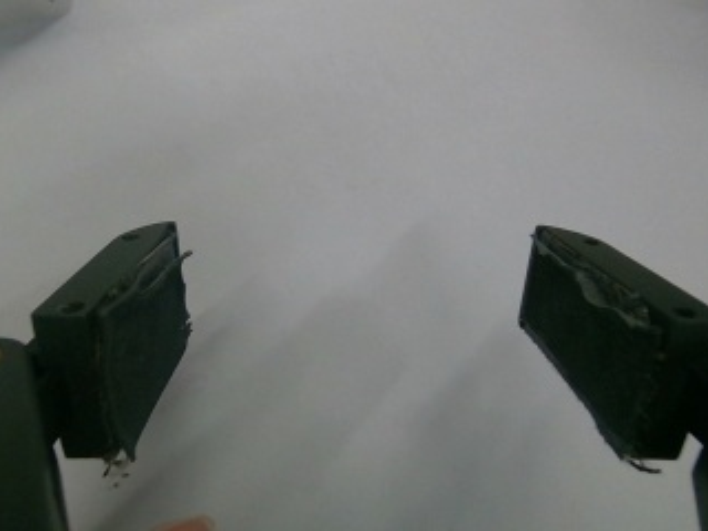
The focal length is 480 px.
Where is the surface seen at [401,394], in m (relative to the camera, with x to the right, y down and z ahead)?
(0.012, 0.033, 0.122)

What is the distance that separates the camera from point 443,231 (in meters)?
0.15

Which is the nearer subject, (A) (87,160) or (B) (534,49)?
(A) (87,160)

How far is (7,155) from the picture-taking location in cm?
12.6

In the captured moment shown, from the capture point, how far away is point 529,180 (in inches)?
6.39

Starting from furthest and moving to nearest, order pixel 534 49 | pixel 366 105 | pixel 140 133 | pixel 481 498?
pixel 534 49 → pixel 366 105 → pixel 140 133 → pixel 481 498

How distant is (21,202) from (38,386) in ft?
0.28

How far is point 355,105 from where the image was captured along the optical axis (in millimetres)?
161

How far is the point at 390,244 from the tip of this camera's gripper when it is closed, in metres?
0.04

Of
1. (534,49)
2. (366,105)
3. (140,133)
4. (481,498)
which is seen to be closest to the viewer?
(481,498)

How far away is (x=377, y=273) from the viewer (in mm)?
135

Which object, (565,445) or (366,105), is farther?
(366,105)

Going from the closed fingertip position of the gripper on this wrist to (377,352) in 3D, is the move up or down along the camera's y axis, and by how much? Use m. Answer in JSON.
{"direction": "down", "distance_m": 0.027}

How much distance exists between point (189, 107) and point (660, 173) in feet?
0.54

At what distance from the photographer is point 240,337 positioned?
0.12 meters

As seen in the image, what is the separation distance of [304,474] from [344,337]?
34 mm

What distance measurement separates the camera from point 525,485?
0.12m

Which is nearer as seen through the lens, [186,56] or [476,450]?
[476,450]

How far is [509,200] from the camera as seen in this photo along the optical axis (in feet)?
0.52

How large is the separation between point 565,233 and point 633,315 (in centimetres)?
2.5

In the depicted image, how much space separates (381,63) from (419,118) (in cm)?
2.7

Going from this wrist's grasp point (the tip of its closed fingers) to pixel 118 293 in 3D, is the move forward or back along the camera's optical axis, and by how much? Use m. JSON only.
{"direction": "back", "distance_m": 0.039}

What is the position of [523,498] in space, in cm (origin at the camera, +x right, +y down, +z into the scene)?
(4.0, 5.6, 11.8)

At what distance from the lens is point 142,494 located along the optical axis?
10.0 centimetres

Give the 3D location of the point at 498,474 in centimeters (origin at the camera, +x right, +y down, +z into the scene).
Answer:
(3.5, 5.1, 11.9)

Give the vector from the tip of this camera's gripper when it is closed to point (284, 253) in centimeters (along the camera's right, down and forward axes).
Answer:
(-1.7, 0.1, 2.4)
